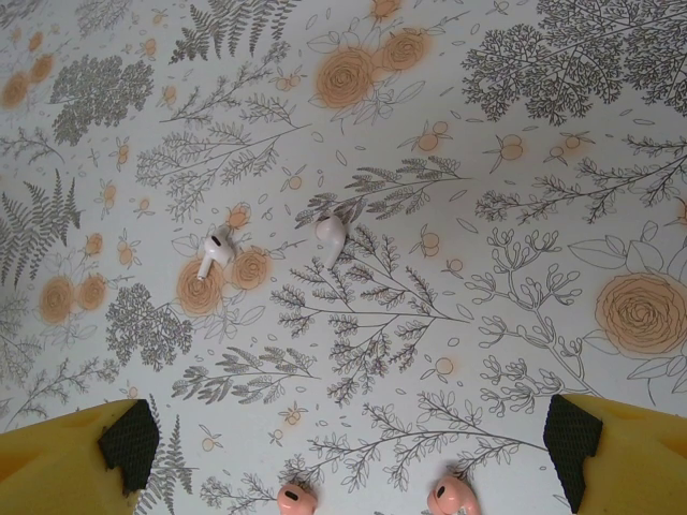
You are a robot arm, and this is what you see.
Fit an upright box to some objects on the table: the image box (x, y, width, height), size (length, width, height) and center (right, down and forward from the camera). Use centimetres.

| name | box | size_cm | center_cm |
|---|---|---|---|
| white wireless earbud | [198, 232, 35, 48] | [3.2, 1.7, 1.5] | [-8.7, 0.2, 28.3] |

